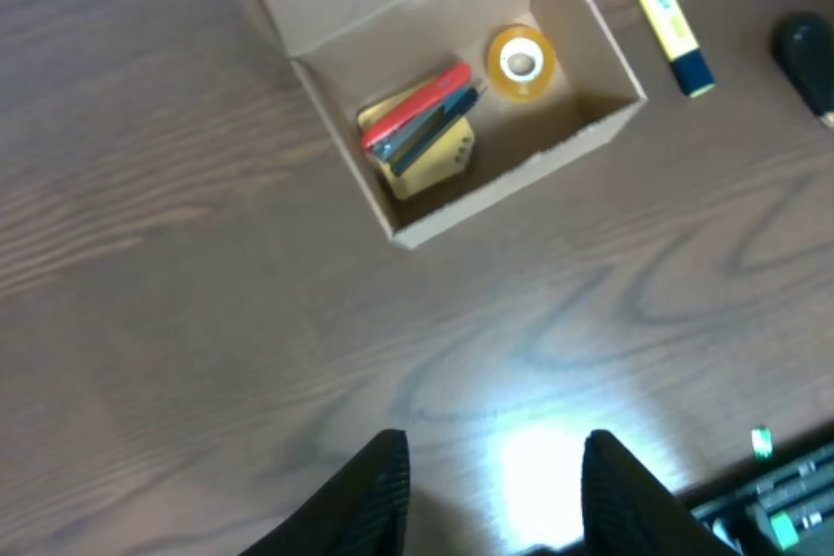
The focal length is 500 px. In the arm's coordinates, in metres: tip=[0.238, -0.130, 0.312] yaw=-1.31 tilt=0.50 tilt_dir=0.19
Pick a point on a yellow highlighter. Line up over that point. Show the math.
Yellow highlighter: pixel (698, 84)
Spot straight below the gripper: (474, 334)
Error right in the image ≈ 0.182 m
Error up in the image ≈ 0.208 m
Image right, in the arm's axes = (cos(yaw), sin(yaw)) = (cos(-1.31), sin(-1.31)) = (0.258, -0.966)
Image up, in the arm's axes = (-sin(yaw), cos(yaw)) = (0.966, 0.258)
Move = error right × image right + error up × image up = 0.182 × (0.258, -0.966) + 0.208 × (0.966, 0.258) = (0.248, -0.122) m
Target = tip + move = (0.238, -0.130) + (0.248, -0.122) = (0.486, -0.252) m
Distance to move = √(0.248² + (-0.122)²) = 0.276 m
Lined up already (within 0.02 m)? 0.276 ≥ 0.02, so no
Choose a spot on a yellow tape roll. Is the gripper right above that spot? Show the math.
Yellow tape roll: pixel (521, 51)
Spot straight below the gripper: (474, 334)
Error right in the image ≈ 0.035 m
Error up in the image ≈ 0.231 m
Image right, in the arm's axes = (cos(yaw), sin(yaw)) = (cos(-1.31), sin(-1.31)) = (0.258, -0.966)
Image up, in the arm's axes = (-sin(yaw), cos(yaw)) = (0.966, 0.258)
Move = error right × image right + error up × image up = 0.035 × (0.258, -0.966) + 0.231 × (0.966, 0.258) = (0.232, 0.026) m
Target = tip + move = (0.238, -0.130) + (0.232, 0.026) = (0.470, -0.104) m
Distance to move = √(0.232² + 0.026²) = 0.233 m
Lined up (within 0.02 m)? 0.233 ≥ 0.02, so no
